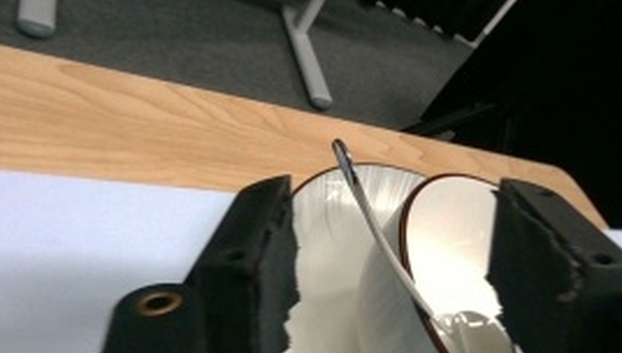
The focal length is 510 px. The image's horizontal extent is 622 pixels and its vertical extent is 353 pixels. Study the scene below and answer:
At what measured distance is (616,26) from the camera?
1156 millimetres

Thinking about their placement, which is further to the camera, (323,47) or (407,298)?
(323,47)

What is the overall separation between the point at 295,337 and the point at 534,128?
1302mm

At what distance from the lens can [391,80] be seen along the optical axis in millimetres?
1923

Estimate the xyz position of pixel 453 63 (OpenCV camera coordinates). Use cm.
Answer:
(67.9, -53.1, 237.0)

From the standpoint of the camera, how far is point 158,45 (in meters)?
1.395

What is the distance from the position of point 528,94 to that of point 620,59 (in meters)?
0.236

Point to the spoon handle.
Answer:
(370, 217)

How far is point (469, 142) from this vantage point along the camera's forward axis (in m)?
1.469

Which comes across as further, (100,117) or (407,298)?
(100,117)

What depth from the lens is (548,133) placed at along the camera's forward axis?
1289 millimetres

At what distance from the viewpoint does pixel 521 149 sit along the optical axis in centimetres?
135.9

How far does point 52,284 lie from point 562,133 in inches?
51.84

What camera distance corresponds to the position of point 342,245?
23.0cm

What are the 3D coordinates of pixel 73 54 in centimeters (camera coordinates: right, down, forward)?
(-54.7, -28.0, 122.1)

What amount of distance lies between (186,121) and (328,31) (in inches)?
68.27

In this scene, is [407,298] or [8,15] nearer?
[407,298]

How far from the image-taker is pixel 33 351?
15.4 cm
